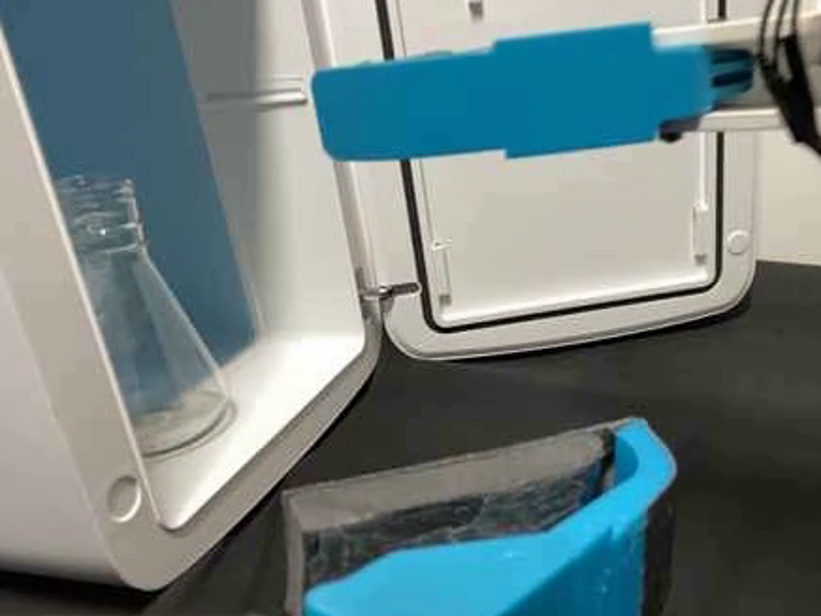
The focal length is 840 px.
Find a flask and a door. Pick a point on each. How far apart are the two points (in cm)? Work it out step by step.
Flask: at (142, 330), depth ≈ 42.7 cm
Door: at (565, 189), depth ≈ 55.3 cm
Gap in the image plane ≈ 24.1 cm
Depth gap = 55.3 - 42.7 = 12.6 cm
Straight-line distance = √(gap in the image plane² + depth gap²) = √(24.1² + 12.6²) = 27.2 cm
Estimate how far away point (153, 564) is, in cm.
36.7
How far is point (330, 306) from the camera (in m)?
0.551
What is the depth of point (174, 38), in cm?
49.2
